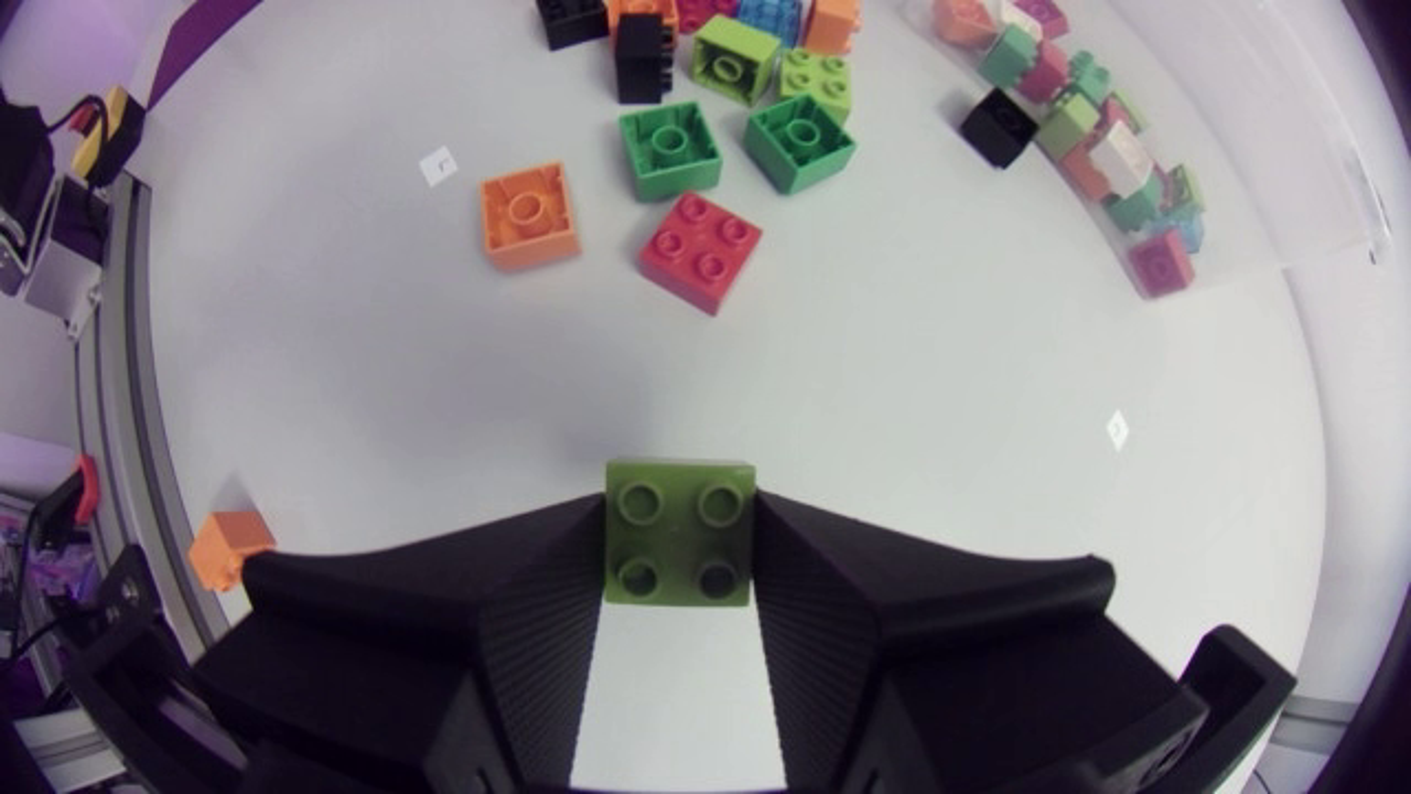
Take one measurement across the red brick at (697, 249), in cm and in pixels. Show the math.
Real size: about 3.0 cm
Opposite edges: (659, 227), (737, 273)
Apparent size = sqrt((737 - 659)^2 + (273 - 227)^2) = 91 px
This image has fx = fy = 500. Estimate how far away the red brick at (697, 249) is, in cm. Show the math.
Depth = focal length * real size / apparent size = 500 * 3.0 / 91 = 16.5 cm
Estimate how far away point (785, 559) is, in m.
0.074
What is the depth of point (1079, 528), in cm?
17.0
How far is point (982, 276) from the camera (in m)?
0.191
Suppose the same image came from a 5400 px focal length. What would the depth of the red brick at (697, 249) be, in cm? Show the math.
Depth = focal length * real size / apparent size = 5400 * 3.0 / 91 = 178.0 cm
